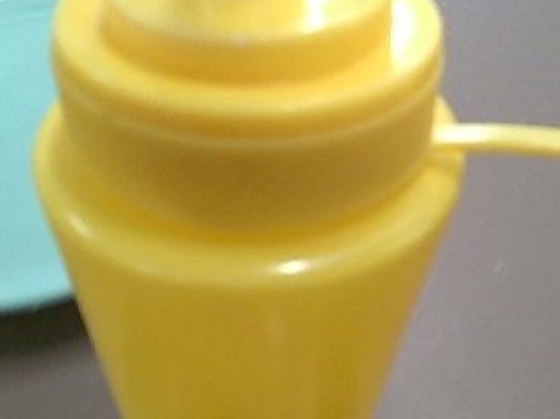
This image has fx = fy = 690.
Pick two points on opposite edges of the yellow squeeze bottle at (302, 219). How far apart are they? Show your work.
Real span ≈ 4.6 cm
Endpoints: (50, 219), (446, 219)
Apparent span = 446 − 50 = 396 px
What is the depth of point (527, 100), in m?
0.33
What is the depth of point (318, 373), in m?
0.08
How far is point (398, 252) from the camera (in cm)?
7.8
